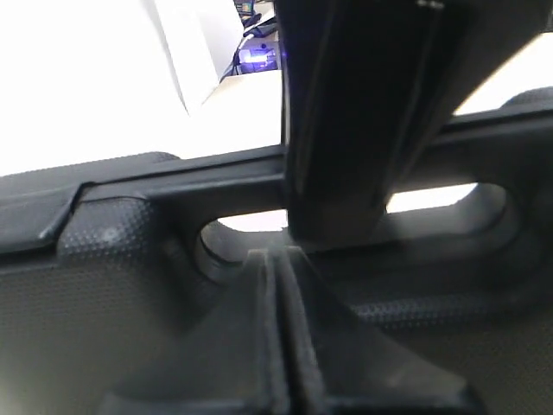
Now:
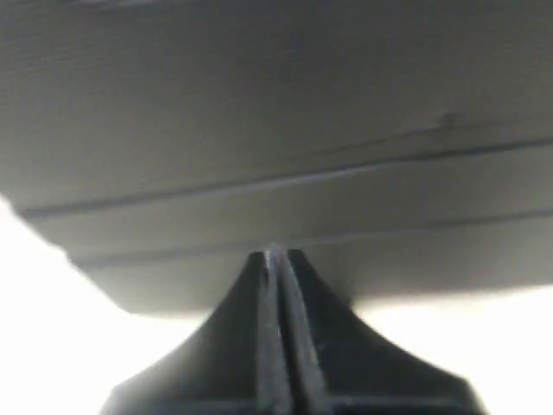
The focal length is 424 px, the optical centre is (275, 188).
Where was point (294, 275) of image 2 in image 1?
on the gripper
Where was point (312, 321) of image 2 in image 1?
on the gripper
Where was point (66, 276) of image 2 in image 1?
out of view
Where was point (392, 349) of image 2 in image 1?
on the gripper
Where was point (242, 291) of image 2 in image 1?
on the gripper
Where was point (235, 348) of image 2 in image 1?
on the gripper
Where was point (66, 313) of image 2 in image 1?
out of view
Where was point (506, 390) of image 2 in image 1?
out of view
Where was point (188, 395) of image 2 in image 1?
on the gripper
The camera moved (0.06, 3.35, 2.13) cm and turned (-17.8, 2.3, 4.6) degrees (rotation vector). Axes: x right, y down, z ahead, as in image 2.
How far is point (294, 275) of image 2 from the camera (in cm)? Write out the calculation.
In image 1: it moves with the camera, so can't triangulate
Depth ≈ 9.8 cm
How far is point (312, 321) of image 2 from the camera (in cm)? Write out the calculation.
In image 1: it moves with the camera, so can't triangulate
Depth ≈ 7.7 cm
